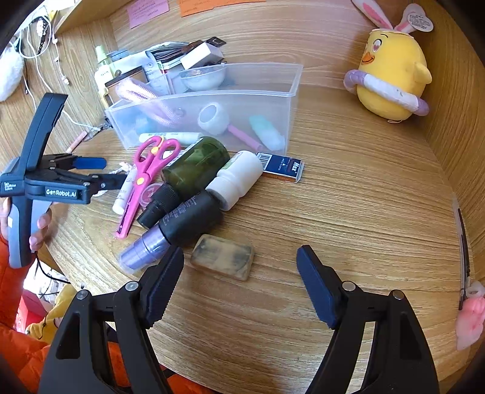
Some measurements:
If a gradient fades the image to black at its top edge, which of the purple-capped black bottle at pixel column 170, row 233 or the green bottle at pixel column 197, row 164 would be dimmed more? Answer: the green bottle
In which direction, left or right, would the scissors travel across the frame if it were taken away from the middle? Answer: left
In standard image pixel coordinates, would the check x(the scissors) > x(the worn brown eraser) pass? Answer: no
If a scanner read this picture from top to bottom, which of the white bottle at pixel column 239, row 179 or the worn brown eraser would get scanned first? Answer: the white bottle
